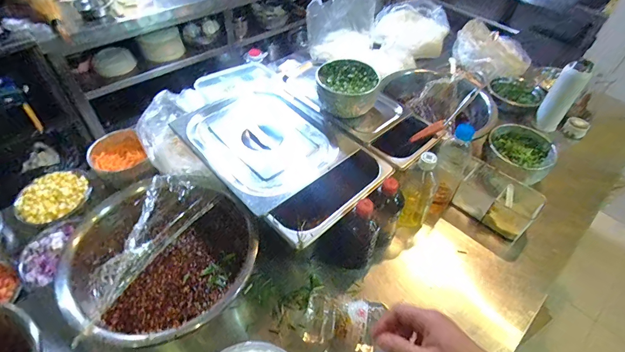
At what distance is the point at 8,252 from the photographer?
81.7 centimetres

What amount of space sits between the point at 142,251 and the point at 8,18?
1.516 m

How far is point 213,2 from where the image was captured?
1959 millimetres

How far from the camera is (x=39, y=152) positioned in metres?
1.497

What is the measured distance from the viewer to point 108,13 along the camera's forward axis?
5.363ft

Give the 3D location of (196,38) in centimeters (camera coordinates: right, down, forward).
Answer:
(-67.9, -80.8, 203.2)

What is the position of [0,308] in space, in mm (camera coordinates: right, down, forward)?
(-466, 197, 523)

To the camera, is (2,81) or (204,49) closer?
(2,81)

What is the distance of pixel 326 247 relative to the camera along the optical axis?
0.659 metres

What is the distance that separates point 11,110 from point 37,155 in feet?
0.645

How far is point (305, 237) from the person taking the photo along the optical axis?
1.847 feet

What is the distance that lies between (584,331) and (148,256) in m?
1.788

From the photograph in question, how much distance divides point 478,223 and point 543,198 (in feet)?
0.473

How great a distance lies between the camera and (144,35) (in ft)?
6.095

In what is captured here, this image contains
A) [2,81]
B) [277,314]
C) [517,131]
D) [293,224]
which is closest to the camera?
[277,314]

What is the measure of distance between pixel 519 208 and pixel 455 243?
0.172m

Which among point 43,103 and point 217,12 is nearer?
point 43,103

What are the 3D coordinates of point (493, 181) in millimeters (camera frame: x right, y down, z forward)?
(409, 13, 779)

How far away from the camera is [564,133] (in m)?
1.033

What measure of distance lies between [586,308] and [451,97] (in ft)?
4.016

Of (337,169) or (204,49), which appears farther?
(204,49)

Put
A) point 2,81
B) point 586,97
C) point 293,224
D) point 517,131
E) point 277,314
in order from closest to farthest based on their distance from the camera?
point 277,314
point 293,224
point 517,131
point 586,97
point 2,81

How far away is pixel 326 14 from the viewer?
4.358 ft
